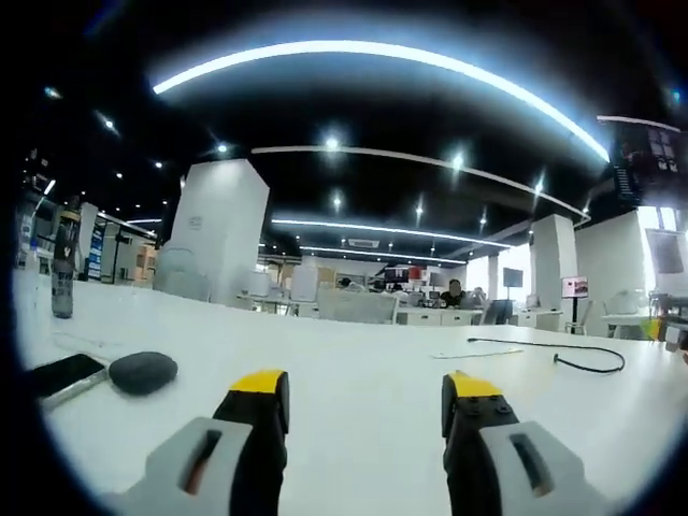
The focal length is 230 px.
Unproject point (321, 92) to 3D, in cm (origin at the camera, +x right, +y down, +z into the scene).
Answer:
(-42.0, -185.7, 191.3)

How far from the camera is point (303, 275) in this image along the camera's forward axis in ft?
8.002

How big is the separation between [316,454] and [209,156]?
377.2 cm

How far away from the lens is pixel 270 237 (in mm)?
5454

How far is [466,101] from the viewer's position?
1761 millimetres

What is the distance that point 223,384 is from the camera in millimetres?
235

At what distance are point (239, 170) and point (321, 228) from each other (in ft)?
9.947

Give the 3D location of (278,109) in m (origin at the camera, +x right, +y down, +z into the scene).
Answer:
(-0.978, -1.861, 2.118)

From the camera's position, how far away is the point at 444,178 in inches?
133.45

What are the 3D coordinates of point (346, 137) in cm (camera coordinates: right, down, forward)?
(-18.7, -169.2, 266.9)

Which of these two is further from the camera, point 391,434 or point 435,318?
point 435,318

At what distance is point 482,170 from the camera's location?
2.886 metres

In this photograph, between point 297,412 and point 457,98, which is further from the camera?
point 457,98

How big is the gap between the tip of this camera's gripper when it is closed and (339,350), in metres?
0.430

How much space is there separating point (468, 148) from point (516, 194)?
1.623 meters

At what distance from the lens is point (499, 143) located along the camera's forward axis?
2230 millimetres

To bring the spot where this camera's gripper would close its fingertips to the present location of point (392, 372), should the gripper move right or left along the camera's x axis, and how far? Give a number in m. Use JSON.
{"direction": "right", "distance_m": 0.062}

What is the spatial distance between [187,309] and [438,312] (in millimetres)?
2387

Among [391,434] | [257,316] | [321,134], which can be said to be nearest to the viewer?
[391,434]

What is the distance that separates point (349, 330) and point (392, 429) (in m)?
0.672

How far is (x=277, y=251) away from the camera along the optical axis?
5.736 m

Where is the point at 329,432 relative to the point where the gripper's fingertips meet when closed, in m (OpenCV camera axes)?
(-0.028, 0.116, 0.054)

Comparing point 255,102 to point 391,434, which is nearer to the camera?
point 391,434

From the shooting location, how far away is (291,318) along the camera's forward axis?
3.301ft

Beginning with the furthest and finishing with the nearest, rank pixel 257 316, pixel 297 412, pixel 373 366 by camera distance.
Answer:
pixel 257 316 > pixel 373 366 > pixel 297 412

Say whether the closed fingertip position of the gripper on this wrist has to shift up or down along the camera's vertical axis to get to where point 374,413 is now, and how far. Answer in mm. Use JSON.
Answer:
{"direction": "down", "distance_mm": 125}

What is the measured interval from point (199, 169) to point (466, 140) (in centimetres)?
361.9
